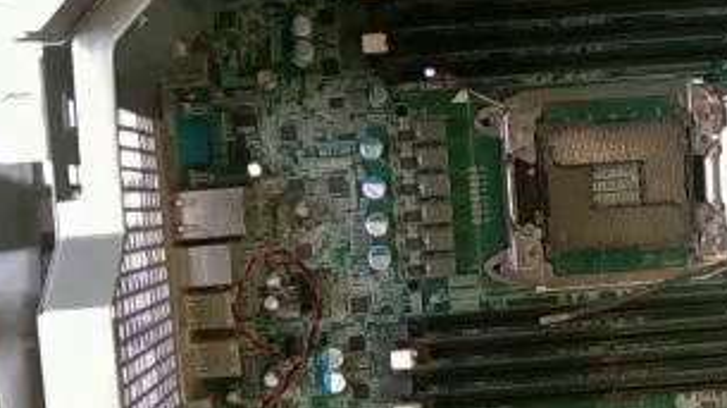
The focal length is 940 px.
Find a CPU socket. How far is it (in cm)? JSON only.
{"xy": [613, 175], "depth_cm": 35.5}
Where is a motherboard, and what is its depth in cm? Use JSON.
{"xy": [554, 218], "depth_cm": 35.5}
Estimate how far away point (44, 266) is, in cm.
37.7
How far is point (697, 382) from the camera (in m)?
0.36
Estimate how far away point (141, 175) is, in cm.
29.3
